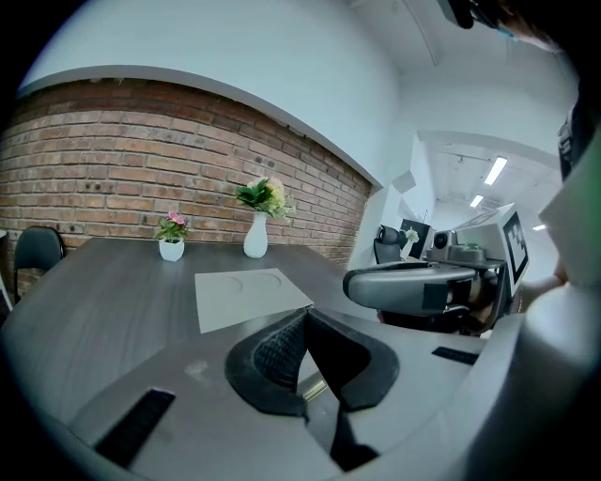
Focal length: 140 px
Input: i need the depth for the point at (357, 144)
(A) 83.8 cm (B) 45.5 cm (C) 154.6 cm
Output: A
Input: Compute the depth difference, the point at (226, 227) minus the small flower pot near (171, 246).
(A) 44.1 cm (B) 29.1 cm (C) 19.3 cm
Output: B
Input: What's the range from the camera to the point at (363, 188)?
(A) 242.8 cm (B) 125.6 cm
Output: B
Input: Work out how far the point at (394, 154) is from the small flower pot near (171, 246).
(A) 104.8 cm (B) 283.7 cm (C) 172.4 cm (D) 466.8 cm
Output: C
Input: How far off is the point at (315, 162) from whoever took this picture?
(A) 122.3 cm (B) 84.4 cm
Output: B
Input: Any idea how far the point at (276, 209) is from the point at (236, 248)?
(A) 53.3 cm (B) 194.4 cm (C) 27.9 cm (D) 101.8 cm
Output: C
Input: Judging by depth only, is the point at (394, 154) nearer to the viewer than the point at (276, 209)?
(A) No (B) Yes
Output: A
Input: quick q: the point at (236, 248) under 44 cm from the cam?
(A) No (B) Yes
Output: A
